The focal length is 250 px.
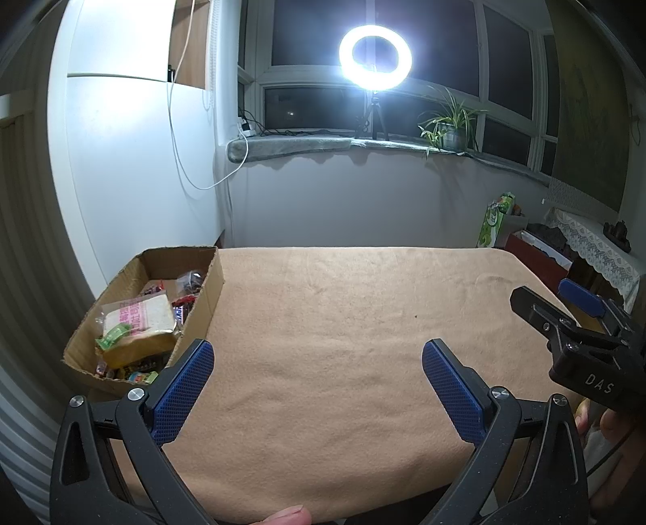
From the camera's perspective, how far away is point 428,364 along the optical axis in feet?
0.323

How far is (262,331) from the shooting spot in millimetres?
311

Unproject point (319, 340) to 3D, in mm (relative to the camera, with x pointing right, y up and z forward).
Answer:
(2, -90, 300)

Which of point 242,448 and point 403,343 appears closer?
point 242,448

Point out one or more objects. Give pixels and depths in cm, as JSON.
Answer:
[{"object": "tan cloth", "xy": [343, 323], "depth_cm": 32.8}, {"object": "small green packet", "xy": [115, 335], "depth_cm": 19.8}, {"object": "potted plant", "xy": [450, 129], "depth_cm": 72.1}, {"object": "tripod", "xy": [375, 108], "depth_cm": 76.1}, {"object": "cardboard box", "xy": [210, 291], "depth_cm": 32.0}]

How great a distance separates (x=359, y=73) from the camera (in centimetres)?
67.4

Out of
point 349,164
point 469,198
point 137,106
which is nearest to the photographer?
point 137,106

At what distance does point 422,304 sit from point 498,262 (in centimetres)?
28.3

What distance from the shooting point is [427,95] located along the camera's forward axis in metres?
1.241

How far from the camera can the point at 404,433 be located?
19.2 centimetres

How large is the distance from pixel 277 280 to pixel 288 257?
0.073m

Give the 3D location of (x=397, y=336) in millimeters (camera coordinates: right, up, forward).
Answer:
(105, -89, 306)

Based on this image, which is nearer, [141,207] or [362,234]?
[141,207]

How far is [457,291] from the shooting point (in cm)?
38.4

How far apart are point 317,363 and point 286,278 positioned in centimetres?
17.7

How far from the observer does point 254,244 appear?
3.084 ft

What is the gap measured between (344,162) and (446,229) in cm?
51.8

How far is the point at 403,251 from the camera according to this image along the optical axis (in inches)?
19.48
